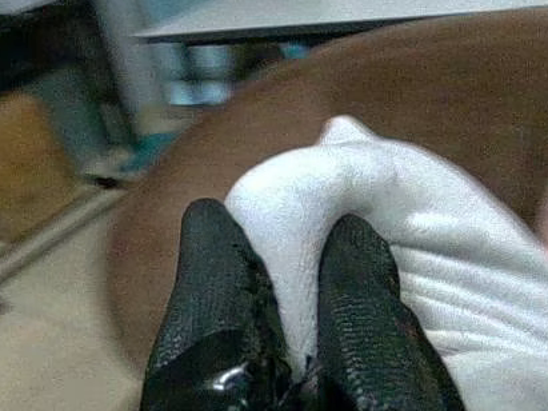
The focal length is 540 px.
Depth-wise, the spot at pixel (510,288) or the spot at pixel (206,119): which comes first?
the spot at pixel (510,288)
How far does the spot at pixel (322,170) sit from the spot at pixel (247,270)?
2.4cm
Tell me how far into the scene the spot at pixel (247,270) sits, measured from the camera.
6.9cm
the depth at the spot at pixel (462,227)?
11.2cm
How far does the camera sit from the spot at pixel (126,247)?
62.0cm
